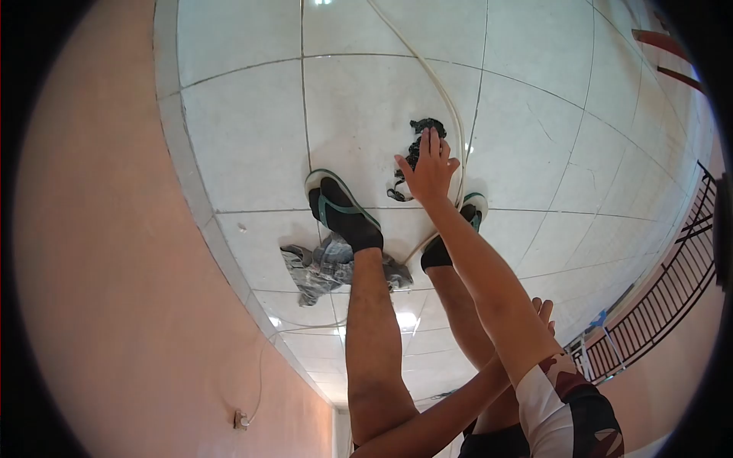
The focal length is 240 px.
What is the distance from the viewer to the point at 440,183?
0.467 metres

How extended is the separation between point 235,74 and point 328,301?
87.6cm

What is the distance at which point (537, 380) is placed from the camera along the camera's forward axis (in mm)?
168

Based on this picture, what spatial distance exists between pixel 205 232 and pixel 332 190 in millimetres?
422

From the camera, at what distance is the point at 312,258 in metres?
0.723

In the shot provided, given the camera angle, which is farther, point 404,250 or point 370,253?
point 404,250

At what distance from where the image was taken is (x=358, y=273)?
0.539 meters

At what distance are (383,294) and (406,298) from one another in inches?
19.74

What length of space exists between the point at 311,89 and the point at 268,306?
90.5 cm

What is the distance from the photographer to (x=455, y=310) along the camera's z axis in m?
0.535

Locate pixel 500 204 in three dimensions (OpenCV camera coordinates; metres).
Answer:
(0.401, -0.089, 0.658)

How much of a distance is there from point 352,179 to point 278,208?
0.755 feet

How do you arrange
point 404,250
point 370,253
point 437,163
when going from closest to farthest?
point 437,163
point 370,253
point 404,250

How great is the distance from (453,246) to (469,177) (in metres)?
0.307

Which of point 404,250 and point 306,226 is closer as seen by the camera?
point 306,226

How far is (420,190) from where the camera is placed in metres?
0.479

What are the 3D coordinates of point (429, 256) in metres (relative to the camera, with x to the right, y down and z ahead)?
(0.185, 0.080, 0.757)

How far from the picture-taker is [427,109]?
0.472 metres

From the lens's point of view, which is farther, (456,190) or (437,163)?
(456,190)

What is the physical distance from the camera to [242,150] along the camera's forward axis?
1.656ft

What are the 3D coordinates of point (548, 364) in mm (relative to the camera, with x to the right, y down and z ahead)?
(193, 146, 173)

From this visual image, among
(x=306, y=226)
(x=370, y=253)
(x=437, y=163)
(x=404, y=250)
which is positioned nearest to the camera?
(x=437, y=163)

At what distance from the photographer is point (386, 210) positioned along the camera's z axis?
0.656 metres
